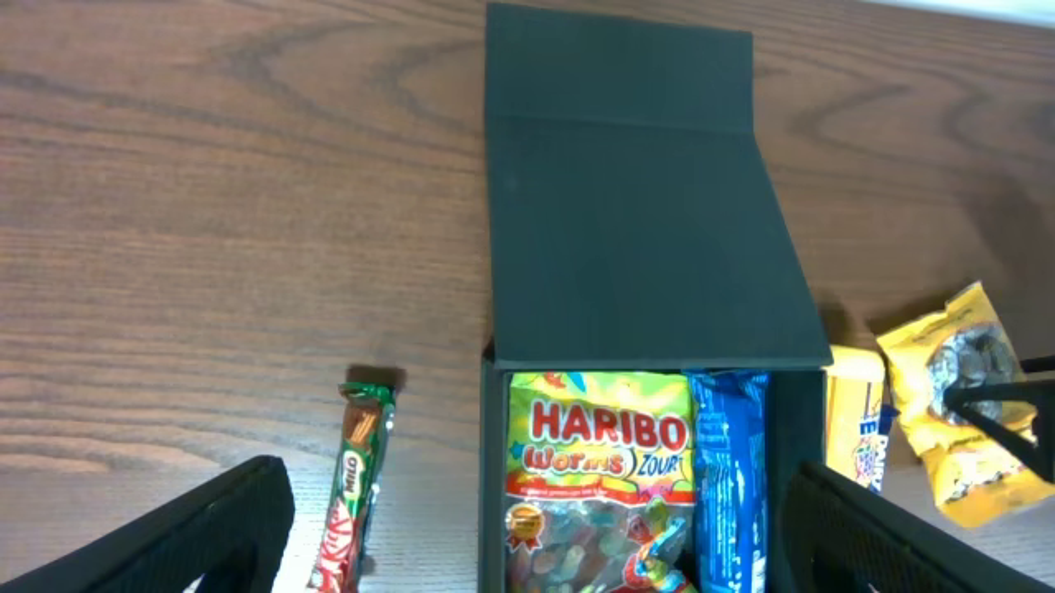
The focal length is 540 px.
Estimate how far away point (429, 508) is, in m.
0.349
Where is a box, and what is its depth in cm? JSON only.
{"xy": [650, 282], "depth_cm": 31.7}
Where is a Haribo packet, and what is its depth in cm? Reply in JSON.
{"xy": [599, 458], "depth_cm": 34.8}
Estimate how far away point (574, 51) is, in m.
0.374
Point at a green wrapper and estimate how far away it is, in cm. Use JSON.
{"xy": [368, 410], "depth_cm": 31.9}
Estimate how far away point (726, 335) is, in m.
0.310
